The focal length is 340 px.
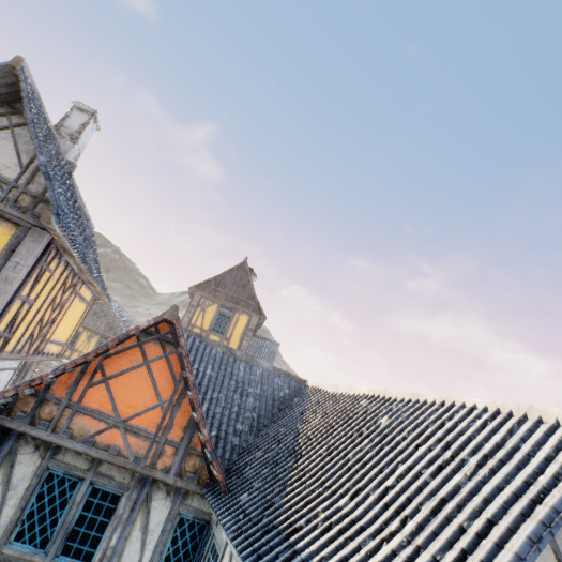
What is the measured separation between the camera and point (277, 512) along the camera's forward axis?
5.08 meters

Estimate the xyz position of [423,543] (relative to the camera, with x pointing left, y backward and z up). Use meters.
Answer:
(-1.38, -3.55, -2.57)

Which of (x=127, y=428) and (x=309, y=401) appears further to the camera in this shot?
(x=309, y=401)

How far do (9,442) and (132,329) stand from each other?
3.17 meters

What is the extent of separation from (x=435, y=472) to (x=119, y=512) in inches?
236

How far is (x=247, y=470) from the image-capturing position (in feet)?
22.8

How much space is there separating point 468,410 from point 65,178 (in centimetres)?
1177

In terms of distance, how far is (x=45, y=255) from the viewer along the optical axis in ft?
25.5

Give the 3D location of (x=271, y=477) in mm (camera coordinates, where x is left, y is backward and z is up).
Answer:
(194, -6208, -3491)

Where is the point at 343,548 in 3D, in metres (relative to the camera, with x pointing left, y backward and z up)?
(-0.67, -3.96, -2.97)

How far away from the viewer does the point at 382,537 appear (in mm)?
3818

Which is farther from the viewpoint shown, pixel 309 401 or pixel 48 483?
pixel 309 401

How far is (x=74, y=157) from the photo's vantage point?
1157cm

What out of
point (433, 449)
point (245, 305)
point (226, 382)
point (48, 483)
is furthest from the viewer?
point (245, 305)

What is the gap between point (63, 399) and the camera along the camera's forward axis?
20.8 feet

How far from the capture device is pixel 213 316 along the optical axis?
66.2ft

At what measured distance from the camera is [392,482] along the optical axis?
15.0 feet

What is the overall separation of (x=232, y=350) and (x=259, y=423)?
2.22m

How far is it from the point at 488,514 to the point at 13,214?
9.59 meters

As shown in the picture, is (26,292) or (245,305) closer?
(26,292)

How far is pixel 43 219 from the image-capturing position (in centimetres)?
656

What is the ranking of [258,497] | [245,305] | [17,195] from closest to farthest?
[258,497], [17,195], [245,305]

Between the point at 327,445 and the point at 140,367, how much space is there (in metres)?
3.93
